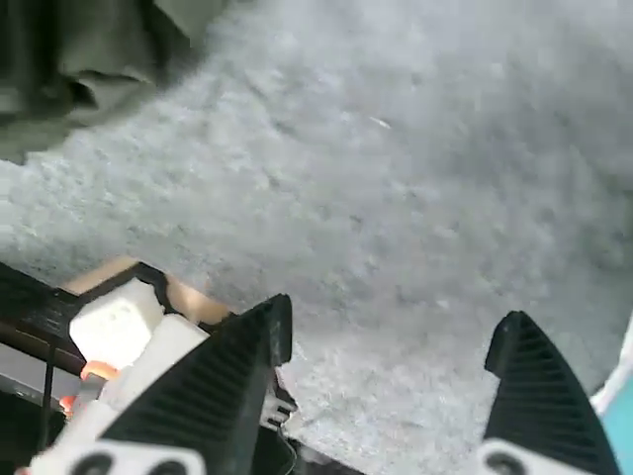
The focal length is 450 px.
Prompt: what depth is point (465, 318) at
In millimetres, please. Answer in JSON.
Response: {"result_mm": 196}

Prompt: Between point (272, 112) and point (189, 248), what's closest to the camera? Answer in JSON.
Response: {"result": "point (272, 112)"}

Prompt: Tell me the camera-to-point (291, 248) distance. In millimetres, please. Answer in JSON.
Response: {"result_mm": 193}

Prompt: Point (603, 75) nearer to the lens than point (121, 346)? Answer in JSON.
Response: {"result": true}

